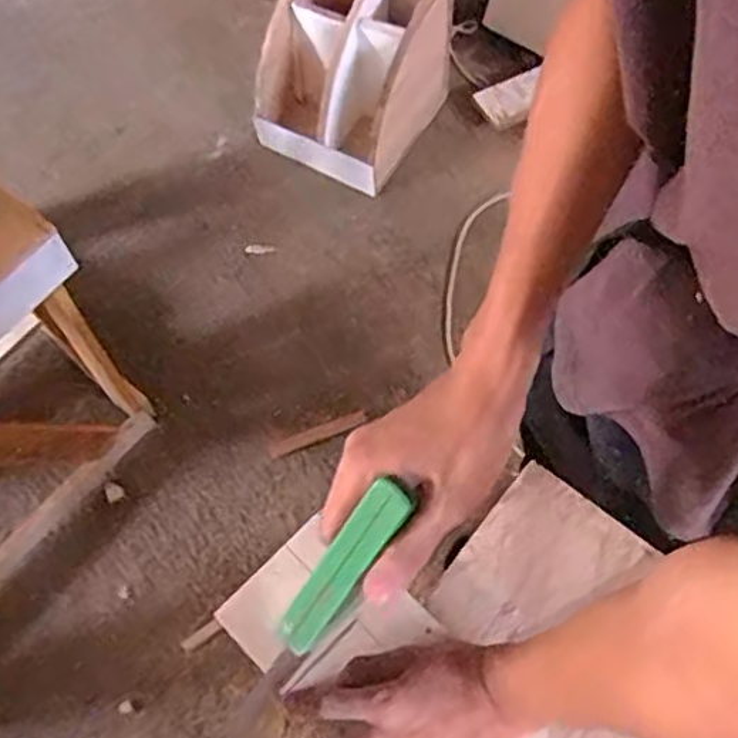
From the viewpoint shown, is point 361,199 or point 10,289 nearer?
point 10,289

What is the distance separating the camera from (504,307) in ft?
1.368

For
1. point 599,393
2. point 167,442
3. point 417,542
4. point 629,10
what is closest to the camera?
point 629,10

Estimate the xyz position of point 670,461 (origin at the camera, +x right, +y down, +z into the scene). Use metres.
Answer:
(0.200, 0.061, 0.532)

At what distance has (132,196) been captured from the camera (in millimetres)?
1556

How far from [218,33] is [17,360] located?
0.883 m

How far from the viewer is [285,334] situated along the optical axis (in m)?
1.479

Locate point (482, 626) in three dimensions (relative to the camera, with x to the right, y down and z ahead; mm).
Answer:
(83, 188, 596)

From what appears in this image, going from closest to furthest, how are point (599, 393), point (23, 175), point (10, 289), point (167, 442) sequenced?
point (599, 393)
point (10, 289)
point (167, 442)
point (23, 175)

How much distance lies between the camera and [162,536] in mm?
1311

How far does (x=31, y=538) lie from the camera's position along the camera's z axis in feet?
4.211

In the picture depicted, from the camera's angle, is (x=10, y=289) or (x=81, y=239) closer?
(x=10, y=289)

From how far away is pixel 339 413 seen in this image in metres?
1.421

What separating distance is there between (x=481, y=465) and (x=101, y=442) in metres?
1.060

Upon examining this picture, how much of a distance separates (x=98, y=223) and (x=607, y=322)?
1.198 m

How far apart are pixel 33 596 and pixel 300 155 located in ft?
2.939

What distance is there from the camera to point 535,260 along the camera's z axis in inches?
16.45

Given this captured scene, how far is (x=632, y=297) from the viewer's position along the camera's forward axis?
0.515 meters

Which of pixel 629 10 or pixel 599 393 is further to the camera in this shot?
pixel 599 393

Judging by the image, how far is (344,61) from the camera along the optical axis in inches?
58.61

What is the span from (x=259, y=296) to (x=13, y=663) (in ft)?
2.314

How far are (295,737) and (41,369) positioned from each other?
2.300 feet

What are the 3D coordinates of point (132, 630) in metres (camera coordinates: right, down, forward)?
(-0.356, 0.395, 1.253)
